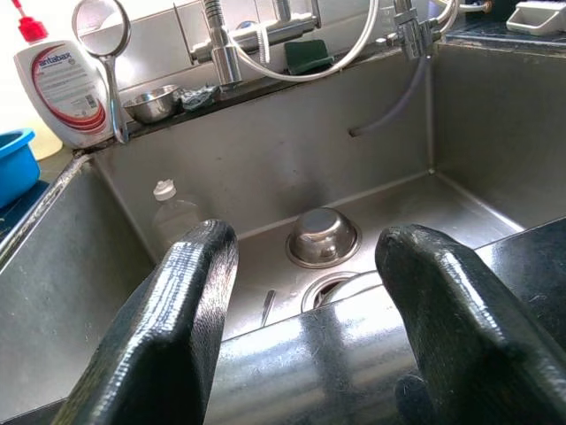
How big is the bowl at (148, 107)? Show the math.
True size ≈ 7.1 cm
Opposite edges: (130, 114), (177, 98)
Size in the image = √((177 − 130)² + (114 − 98)²) = 50 px
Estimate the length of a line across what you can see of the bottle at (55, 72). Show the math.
True size ≈ 8.8 cm
Opposite edges: (25, 91), (84, 54)
Size in the image = √((84 − 25)² + (91 − 54)²) = 70 px
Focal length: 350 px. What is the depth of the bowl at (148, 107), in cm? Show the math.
Distance = focal length × true size ÷ size in the image = 350 × 7.1 ÷ 50 = 49.7 cm
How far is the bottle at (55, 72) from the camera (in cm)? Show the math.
Distance = focal length × true size ÷ size in the image = 350 × 8.8 ÷ 70 = 44.0 cm
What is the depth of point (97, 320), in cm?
37.4
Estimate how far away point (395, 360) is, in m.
0.11
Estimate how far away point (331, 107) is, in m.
0.55
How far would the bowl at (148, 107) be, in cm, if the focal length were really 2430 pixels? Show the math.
Distance = focal length × true size ÷ size in the image = 2430 × 7.1 ÷ 50 = 345.1 cm
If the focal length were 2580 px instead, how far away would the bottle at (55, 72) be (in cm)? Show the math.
Distance = focal length × true size ÷ size in the image = 2580 × 8.8 ÷ 70 = 324.3 cm
